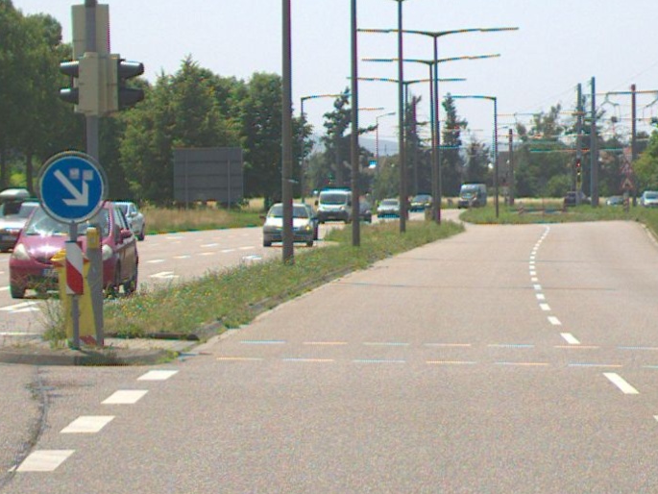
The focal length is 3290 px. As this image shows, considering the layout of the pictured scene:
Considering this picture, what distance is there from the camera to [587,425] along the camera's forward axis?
867 inches

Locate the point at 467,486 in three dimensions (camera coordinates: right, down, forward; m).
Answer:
(0.74, 1.28, 17.65)

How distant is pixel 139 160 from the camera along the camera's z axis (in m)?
31.1

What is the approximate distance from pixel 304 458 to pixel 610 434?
2642 mm

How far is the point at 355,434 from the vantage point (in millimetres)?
21115

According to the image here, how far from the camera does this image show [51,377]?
90.6ft

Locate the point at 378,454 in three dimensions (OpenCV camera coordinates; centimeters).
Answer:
(30, 123, 1964)

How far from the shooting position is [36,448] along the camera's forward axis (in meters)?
20.3

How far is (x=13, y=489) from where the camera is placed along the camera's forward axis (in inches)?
688

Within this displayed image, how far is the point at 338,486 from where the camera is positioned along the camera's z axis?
17.6 metres

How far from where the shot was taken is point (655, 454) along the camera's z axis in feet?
64.5

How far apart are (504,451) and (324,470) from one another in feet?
5.87

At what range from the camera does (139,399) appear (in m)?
24.9

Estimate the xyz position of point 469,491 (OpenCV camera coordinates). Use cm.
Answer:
(74, 128, 1730)

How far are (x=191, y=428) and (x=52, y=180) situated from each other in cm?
942

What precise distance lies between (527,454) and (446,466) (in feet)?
2.66
